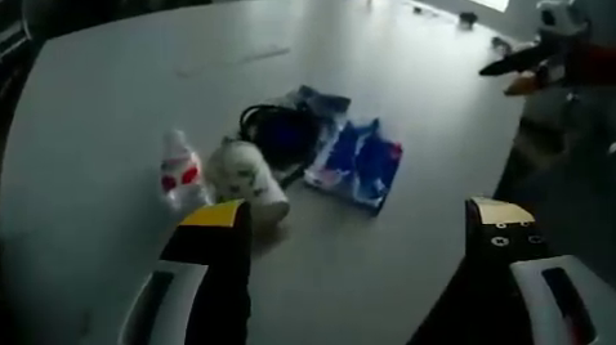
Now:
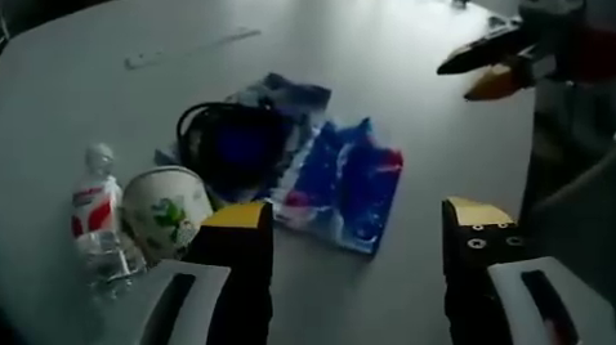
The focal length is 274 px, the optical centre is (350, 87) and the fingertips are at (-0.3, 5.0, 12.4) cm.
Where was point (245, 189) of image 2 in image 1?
[291, 164]
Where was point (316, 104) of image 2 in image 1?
[339, 109]
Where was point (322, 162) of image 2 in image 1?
[345, 148]
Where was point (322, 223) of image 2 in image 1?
[345, 184]
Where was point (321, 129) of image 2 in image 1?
[344, 126]
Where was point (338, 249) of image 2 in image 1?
[354, 204]
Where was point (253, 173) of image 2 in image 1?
[296, 153]
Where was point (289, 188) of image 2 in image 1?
[321, 164]
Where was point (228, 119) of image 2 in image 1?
[275, 117]
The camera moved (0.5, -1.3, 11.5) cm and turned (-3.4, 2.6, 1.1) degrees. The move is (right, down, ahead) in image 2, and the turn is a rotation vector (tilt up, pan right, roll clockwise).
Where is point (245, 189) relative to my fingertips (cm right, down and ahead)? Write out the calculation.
In image 1: (291, 164)
Lens distortion: too large to triangulate
Estimated depth ≈ 22.3 cm
Right of the camera ≈ -9.5 cm
Down from the camera ≈ 9.3 cm
Offset = (right, down, depth) - fingertips = (-9.5, 9.3, 22.3) - (-0.3, 5.0, 12.4) = (-9.2, 4.3, 9.9) cm
If I closed now, would that point be between the fingertips? no
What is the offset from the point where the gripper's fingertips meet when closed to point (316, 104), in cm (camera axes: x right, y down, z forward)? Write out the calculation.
In image 1: (339, 109)
Lens distortion: small
Corrected for the turn = (339, 109) rotated by (3.4, -2.6, -1.1) degrees = (327, 93)
Disparity in x = 327 - 316 = 11 px
Pixels from centre = 327 - 350 = -23 px
Depth = (focal length · move right - pixels from centre · move ahead) / disparity = (274 · 0.5 - (-23) · 11.5) / 11 = (137 - (-264.5)) / 11 = 401.5 / 11 = 36.5 cm
Right of the camera = (x - centre x) · depth / focal length = (316 - 350) · 36.5 / 274 = -4.5 cm
Down from the camera = (y - centre y) · depth / focal length = (104 - 87) · 36.5 / 274 = 2.3 cm
Offset = (right, down, depth) - fingertips = (-4.5, 2.3, 36.5) - (-0.3, 5.0, 12.4) = (-4.2, -2.7, 24.1) cm
If I closed now, would that point be between the fingertips? no
